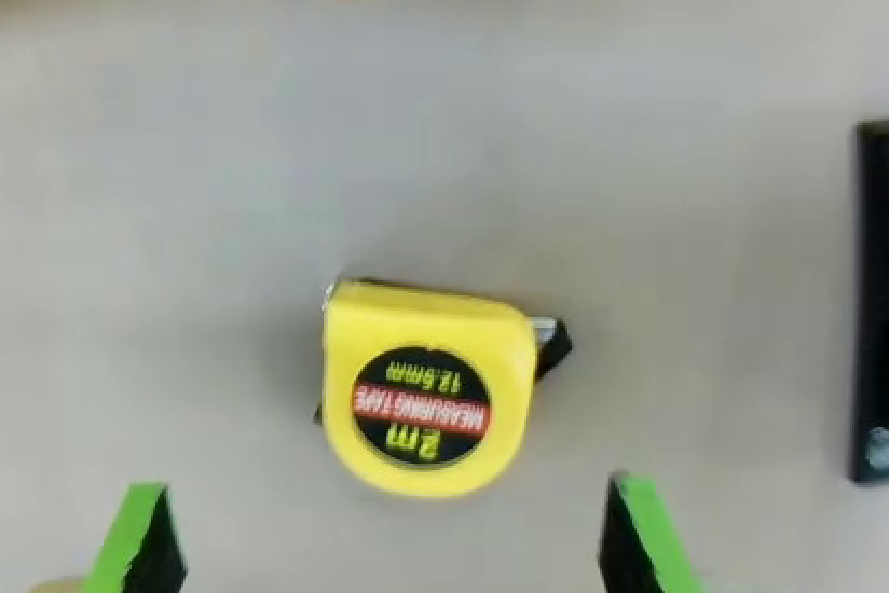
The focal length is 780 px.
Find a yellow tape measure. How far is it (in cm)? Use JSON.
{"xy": [430, 374], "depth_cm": 21.0}
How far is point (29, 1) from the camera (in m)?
0.22
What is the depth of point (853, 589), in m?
0.24
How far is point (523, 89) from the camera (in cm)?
21.2
